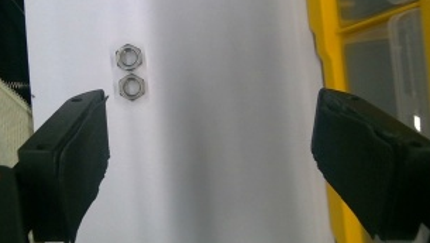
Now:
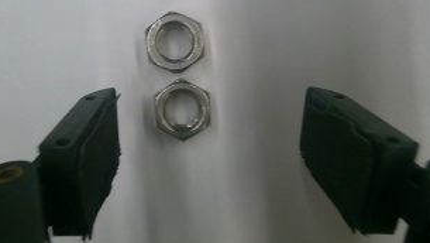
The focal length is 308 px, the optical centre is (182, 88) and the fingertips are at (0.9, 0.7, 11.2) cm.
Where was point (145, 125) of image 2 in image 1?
[115, 95]
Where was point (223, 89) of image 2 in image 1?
[151, 78]
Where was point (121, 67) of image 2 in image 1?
[103, 67]
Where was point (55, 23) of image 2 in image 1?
[73, 46]
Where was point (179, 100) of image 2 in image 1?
[130, 82]
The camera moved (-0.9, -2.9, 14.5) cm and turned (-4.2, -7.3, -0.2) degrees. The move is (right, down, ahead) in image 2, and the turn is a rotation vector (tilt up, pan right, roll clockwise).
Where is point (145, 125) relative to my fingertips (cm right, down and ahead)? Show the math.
Same point in image 1: (115, 95)
Lens distortion: small
With the camera's turn undone = (115, 95) rotated by (4.2, 7.3, 0.2) degrees = (155, 72)
Disparity in y = 72 − 125 = -53 px
Pixels from centre = 72 − 88 = -16 px
Depth = (focal length × move down − pixels from centre × move ahead) ÷ disparity = (308 × (-2.9) − (-16) × 14.5) ÷ (-53) = (-893.2 − (-232)) ÷ (-53) = -661.2 ÷ (-53) = 12.5 cm
Right of the camera = (x − centre x) × depth ÷ focal length = (145 − 182) × 12.5 ÷ 308 = -1.5 cm
Down from the camera = (y − centre y) × depth ÷ focal length = (125 − 88) × 12.5 ÷ 308 = 1.5 cm
Offset = (right, down, depth) − fingertips = (-1.5, 1.5, 12.5) − (0.9, 0.7, 11.2) = (-2.4, 0.8, 1.3) cm
If I closed now, would that point be between the fingertips? maybe
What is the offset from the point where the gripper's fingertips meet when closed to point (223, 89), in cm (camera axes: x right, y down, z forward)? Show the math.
Same point in image 1: (151, 78)
Lens distortion: small
With the camera's turn undone = (151, 78) rotated by (4.2, 7.3, 0.2) degrees = (190, 55)
Disparity in y = 55 − 89 = -34 px
Pixels from centre = 55 − 88 = -33 px
Depth = (focal length × move down − pixels from centre × move ahead) ÷ disparity = (308 × (-2.9) − (-33) × 14.5) ÷ (-34) = (-893.2 − (-478.5)) ÷ (-34) = -414.7 ÷ (-34) = 12.2 cm
Right of the camera = (x − centre x) × depth ÷ focal length = (223 − 182) × 12.2 ÷ 308 = 1.6 cm
Down from the camera = (y − centre y) × depth ÷ focal length = (89 − 88) × 12.2 ÷ 308 = 0.0 cm
Offset = (right, down, depth) − fingertips = (1.6, 0.0, 12.2) − (0.9, 0.7, 11.2) = (0.7, -0.7, 1.0) cm
If I closed now, would that point be between the fingertips? maybe
